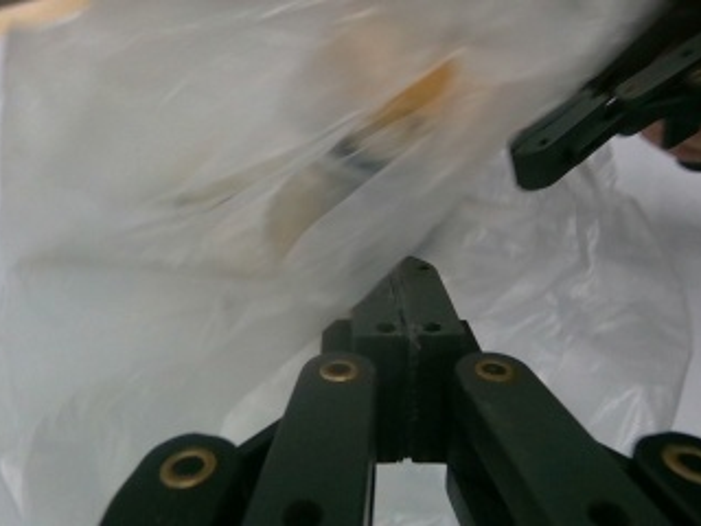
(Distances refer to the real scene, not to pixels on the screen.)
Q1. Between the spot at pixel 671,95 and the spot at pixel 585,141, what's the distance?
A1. Looks like 1.3in.

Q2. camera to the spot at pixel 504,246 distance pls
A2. Maybe 11.2in.

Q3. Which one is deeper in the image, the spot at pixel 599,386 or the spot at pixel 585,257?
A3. The spot at pixel 585,257 is further away.

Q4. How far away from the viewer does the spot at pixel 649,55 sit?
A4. Roughly 7.6in from the viewpoint.

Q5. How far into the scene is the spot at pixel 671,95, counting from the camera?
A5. Close to 7.0in.

